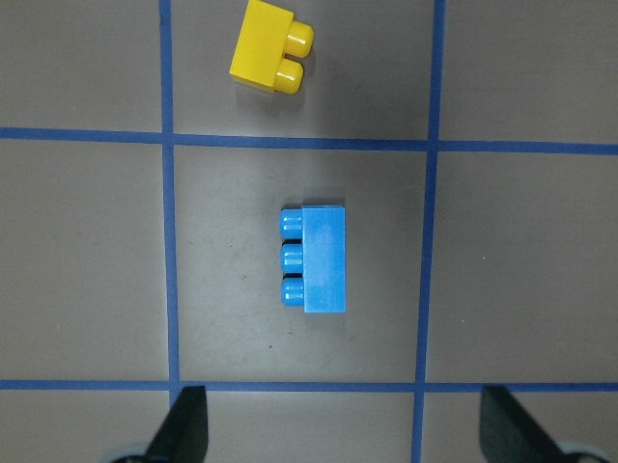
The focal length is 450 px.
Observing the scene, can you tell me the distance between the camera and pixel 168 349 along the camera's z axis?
42.7 centimetres

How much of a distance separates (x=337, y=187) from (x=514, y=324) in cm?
22.0

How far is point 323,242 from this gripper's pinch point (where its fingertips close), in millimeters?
227

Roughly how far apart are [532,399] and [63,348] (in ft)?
1.522

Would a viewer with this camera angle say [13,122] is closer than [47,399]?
Yes

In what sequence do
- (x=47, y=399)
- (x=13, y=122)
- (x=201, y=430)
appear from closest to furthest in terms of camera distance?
(x=201, y=430) → (x=13, y=122) → (x=47, y=399)

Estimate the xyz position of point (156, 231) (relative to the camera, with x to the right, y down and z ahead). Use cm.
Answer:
(-14.3, 0.1, 40.9)

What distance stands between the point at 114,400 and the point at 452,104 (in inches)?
16.73

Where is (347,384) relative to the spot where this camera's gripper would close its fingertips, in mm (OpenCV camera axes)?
(21, 93, 278)

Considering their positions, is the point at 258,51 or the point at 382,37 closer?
the point at 258,51

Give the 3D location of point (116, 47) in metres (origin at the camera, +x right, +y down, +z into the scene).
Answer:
(-0.169, -0.158, 0.383)

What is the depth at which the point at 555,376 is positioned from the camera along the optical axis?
44.7cm

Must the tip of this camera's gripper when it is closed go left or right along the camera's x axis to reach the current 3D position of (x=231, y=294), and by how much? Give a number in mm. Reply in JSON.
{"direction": "left", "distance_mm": 89}

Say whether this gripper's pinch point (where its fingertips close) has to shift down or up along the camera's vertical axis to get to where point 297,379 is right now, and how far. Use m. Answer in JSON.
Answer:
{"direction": "down", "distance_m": 0.088}

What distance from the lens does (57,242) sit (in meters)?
0.407

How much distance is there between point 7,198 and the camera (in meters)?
0.399

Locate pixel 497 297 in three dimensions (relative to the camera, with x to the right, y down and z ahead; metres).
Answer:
(0.179, 0.065, 0.432)

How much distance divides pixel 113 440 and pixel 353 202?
13.10 inches

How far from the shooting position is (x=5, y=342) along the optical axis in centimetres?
41.9

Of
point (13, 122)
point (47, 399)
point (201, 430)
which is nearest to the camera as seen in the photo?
point (201, 430)

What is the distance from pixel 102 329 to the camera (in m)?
0.421

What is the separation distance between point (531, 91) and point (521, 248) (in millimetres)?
145

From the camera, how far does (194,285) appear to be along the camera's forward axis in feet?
1.372

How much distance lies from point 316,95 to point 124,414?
1.169 feet

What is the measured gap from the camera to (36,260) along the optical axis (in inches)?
16.09

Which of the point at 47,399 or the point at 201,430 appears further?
the point at 47,399

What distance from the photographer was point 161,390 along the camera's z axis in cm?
43.3
